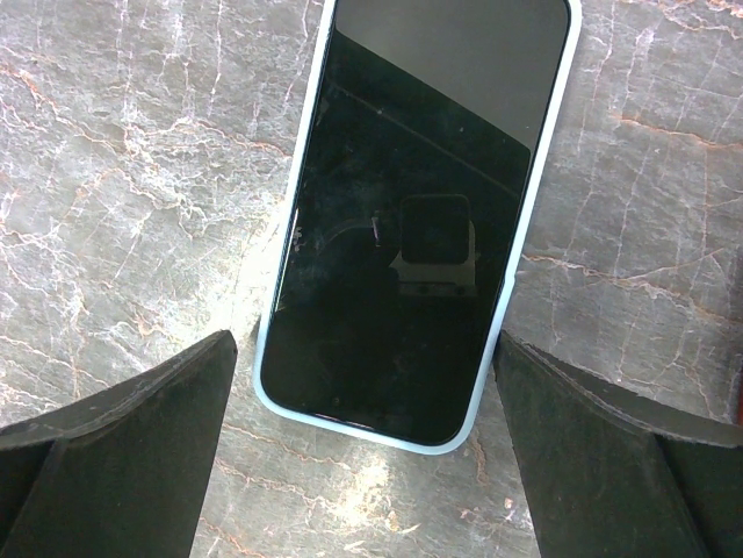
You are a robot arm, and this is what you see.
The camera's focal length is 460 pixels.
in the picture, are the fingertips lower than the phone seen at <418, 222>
yes
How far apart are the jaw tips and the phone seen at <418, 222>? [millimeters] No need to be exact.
43mm
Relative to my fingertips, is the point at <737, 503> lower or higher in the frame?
lower
